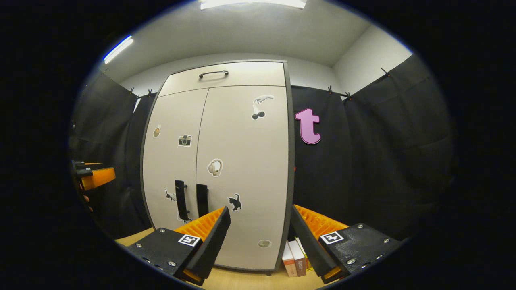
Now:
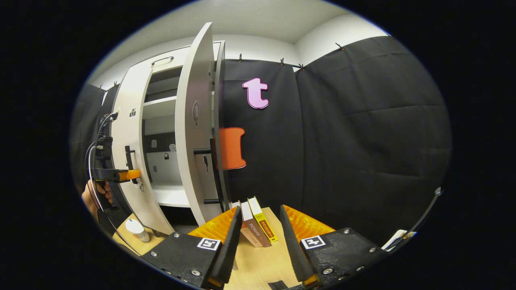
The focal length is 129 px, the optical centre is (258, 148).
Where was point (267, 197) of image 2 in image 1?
hidden
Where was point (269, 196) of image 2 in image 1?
hidden
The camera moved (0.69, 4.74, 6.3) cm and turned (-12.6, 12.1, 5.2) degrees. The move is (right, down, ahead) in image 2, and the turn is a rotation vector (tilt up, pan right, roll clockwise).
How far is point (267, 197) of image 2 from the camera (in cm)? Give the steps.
Same point in image 1: hidden, so can't triangulate
Estimated depth: about 47.9 cm
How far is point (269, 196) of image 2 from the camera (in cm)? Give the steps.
Same point in image 1: hidden, so can't triangulate
Estimated depth: about 48.1 cm
